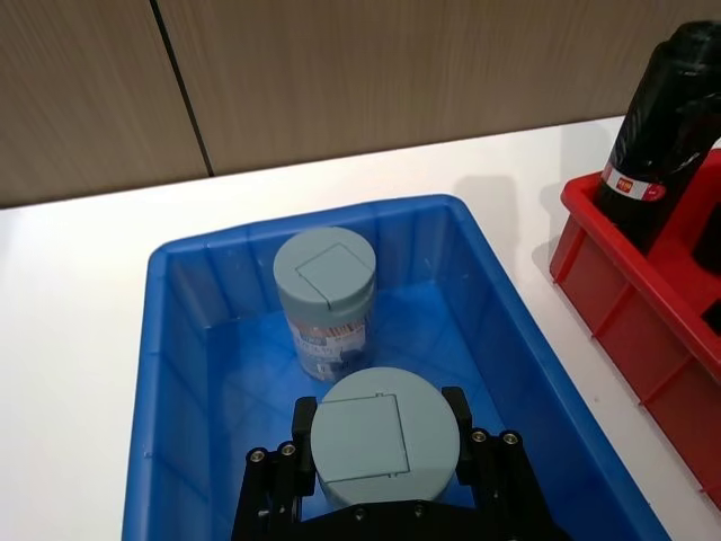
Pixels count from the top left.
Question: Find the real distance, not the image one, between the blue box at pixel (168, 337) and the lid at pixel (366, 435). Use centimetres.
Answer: Around 10 centimetres.

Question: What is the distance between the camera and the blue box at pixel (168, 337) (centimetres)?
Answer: I'd estimate 20 centimetres.

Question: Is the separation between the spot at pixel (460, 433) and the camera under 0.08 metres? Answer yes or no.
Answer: No

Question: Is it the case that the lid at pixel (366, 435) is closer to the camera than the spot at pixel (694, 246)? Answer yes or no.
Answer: Yes

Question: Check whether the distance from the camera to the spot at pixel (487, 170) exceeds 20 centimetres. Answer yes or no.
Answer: Yes

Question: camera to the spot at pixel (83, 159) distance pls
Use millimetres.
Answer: 346 millimetres or so.

